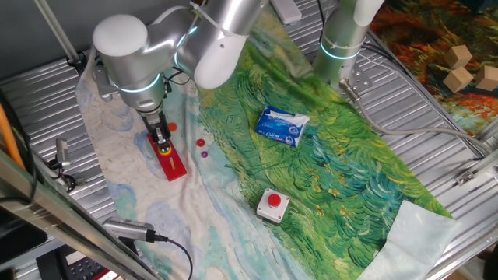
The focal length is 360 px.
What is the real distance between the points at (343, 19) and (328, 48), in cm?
11.8
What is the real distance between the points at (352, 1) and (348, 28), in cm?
9.2
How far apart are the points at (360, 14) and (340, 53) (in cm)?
15.9
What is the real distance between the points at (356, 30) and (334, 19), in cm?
6.8
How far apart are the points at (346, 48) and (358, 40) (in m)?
0.04
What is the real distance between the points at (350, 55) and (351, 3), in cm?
19.9
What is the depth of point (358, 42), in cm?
103.6
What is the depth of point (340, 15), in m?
0.97
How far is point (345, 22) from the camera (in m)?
0.97
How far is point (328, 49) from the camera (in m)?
1.08
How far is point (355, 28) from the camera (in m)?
0.98
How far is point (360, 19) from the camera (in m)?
0.94
